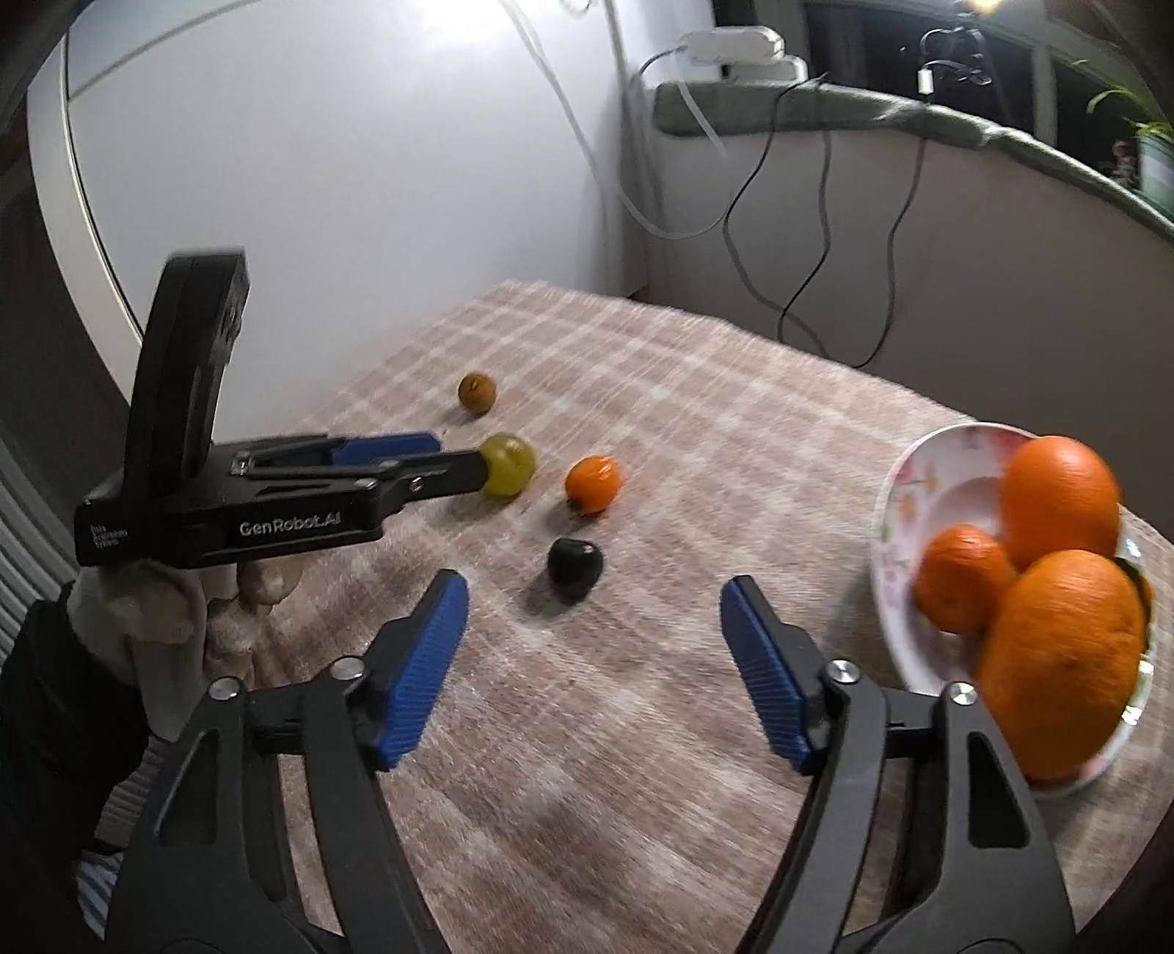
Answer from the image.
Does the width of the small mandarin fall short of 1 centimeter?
No
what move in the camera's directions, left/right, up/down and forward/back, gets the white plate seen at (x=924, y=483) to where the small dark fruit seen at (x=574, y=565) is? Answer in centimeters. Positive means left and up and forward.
[+15.3, -3.1, +1.8]
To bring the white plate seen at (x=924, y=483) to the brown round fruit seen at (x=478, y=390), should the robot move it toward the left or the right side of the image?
left
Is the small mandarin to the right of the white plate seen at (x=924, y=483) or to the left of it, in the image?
left
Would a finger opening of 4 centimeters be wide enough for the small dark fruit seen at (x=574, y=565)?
Yes
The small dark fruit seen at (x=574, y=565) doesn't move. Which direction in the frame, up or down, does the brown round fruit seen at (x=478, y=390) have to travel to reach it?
down
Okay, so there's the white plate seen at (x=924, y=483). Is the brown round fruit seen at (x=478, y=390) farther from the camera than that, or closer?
farther
